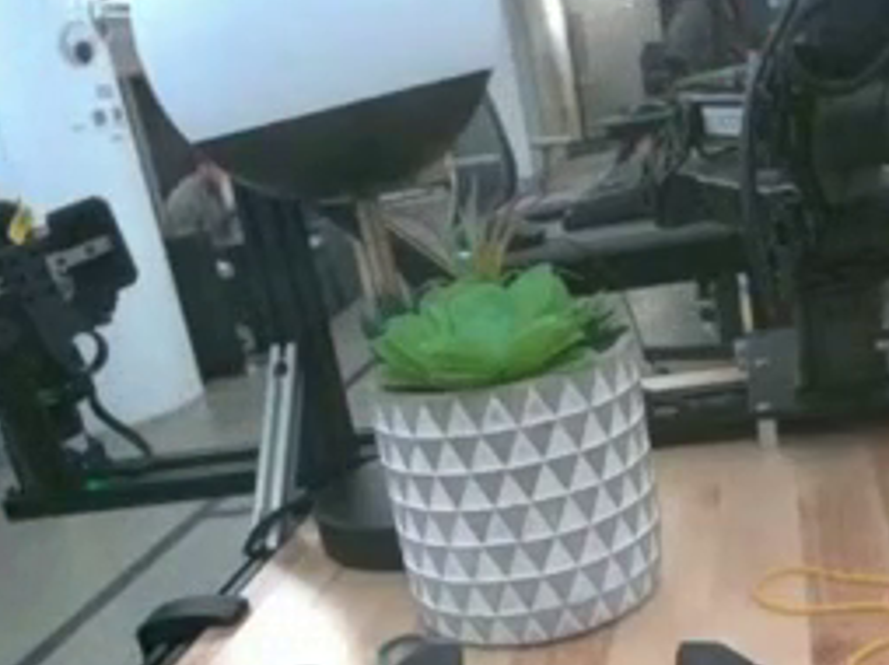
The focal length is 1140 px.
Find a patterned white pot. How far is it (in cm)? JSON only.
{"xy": [516, 463], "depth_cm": 50.6}
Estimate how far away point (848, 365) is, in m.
0.722
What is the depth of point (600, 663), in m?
0.511
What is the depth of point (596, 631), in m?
0.540
